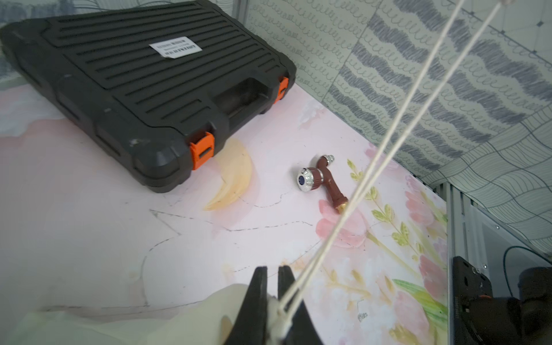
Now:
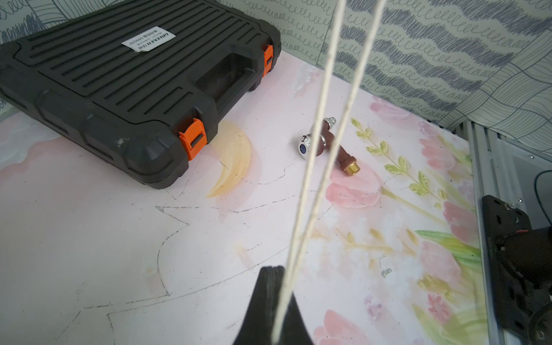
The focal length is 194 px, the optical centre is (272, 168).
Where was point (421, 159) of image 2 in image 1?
[405, 211]
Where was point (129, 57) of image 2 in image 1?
[155, 60]
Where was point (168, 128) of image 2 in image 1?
[182, 137]
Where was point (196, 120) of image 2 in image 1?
[209, 134]
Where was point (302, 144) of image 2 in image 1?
[301, 176]
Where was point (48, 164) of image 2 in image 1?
[46, 144]
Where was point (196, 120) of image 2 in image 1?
[208, 134]
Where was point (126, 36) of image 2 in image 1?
[154, 39]
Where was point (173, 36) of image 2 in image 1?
[200, 50]
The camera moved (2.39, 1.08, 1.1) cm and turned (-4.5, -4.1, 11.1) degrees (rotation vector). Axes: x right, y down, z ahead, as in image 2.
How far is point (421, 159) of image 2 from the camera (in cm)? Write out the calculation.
Same point in image 1: (405, 211)
Lens distortion: small
Corrected for the turn = (405, 211) rotated by (4.5, 4.1, -11.1) degrees = (430, 168)
Shift in x = 430 - 421 = 9 px, too small to triangulate
Estimated depth ≈ 38.0 cm
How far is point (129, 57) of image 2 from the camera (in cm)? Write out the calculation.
Same point in image 1: (155, 60)
Lens distortion: small, but non-square pixels can throw off triangulation
Estimated depth ≈ 27.5 cm
